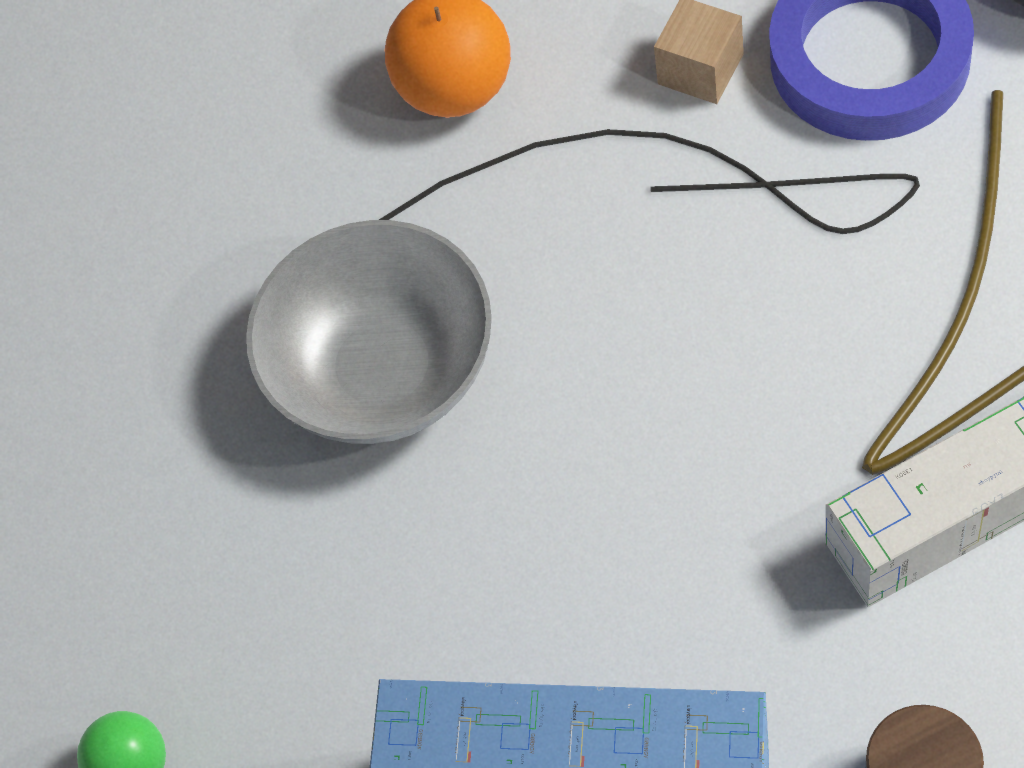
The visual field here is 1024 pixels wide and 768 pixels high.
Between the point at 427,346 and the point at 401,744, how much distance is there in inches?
10.50

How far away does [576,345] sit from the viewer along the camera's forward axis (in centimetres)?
117.4

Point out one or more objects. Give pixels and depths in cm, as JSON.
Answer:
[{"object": "bowl", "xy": [369, 331], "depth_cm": 118.9}]

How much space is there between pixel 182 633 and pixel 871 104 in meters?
0.462

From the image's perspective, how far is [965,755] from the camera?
1.004m

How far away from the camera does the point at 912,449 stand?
1.118 meters

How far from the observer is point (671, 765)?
3.166 ft

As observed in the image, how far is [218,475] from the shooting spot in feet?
3.822

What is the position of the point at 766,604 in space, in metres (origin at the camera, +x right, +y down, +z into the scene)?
(0.126, 0.110, 1.096)

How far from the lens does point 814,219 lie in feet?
3.897

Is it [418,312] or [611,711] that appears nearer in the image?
[611,711]

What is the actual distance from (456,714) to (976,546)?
0.934 ft

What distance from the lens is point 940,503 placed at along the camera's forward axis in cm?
105.6

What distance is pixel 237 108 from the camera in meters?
1.270

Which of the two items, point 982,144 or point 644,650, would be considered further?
point 982,144

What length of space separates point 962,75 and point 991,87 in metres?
0.025

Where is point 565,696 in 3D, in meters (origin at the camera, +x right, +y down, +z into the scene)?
(0.024, 0.140, 0.985)
